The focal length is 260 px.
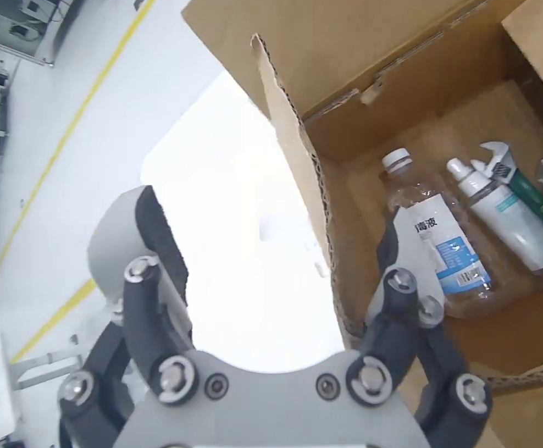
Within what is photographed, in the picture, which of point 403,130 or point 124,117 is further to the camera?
point 124,117

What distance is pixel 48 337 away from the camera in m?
2.452

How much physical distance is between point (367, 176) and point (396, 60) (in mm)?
144

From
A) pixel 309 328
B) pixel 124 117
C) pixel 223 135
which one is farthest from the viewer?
pixel 124 117

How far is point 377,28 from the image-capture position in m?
0.172

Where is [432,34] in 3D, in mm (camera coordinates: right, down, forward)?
(120, -140, 175)

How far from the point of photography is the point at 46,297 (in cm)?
246.5

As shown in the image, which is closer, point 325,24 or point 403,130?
point 325,24

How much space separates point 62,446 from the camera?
4.951ft

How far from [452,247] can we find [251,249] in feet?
0.979

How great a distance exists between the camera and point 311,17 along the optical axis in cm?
17.1

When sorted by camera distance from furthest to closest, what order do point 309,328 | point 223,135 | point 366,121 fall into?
point 223,135 > point 309,328 > point 366,121

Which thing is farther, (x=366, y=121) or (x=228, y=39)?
(x=366, y=121)

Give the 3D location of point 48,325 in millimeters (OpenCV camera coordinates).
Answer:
(-2079, 953, 2438)

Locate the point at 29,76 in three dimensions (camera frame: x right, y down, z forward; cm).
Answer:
(-304.1, -182.2, 297.4)

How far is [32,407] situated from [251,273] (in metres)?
3.721

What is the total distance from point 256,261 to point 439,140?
0.315 m

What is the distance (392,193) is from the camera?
0.300 metres

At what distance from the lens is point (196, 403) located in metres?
0.058

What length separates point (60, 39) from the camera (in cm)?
246.0

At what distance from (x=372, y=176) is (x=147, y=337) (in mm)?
301

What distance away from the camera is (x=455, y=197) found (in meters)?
0.266

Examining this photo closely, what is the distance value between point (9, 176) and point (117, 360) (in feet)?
15.571
